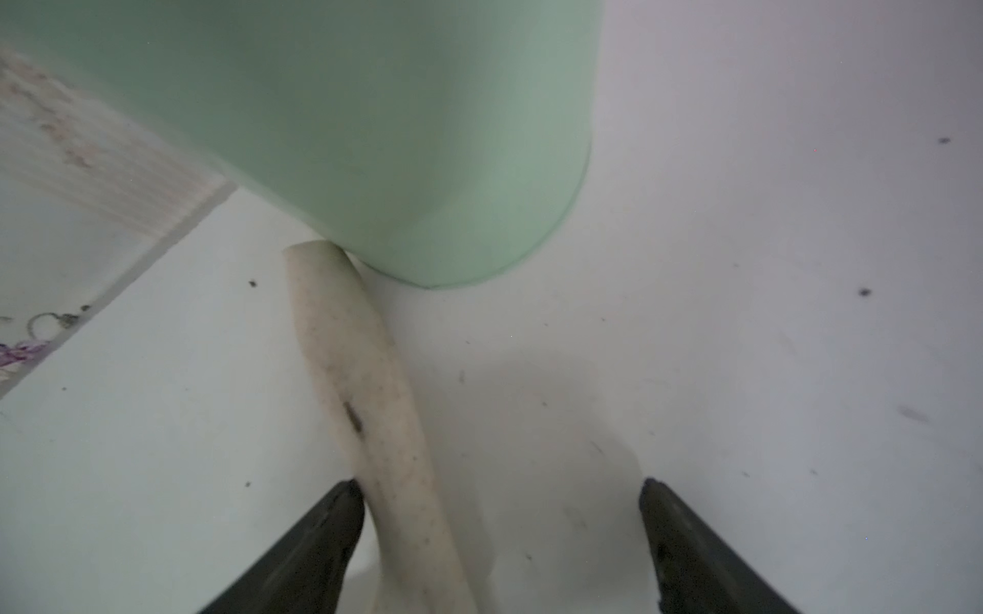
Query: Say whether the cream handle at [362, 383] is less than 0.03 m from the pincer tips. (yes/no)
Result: No.
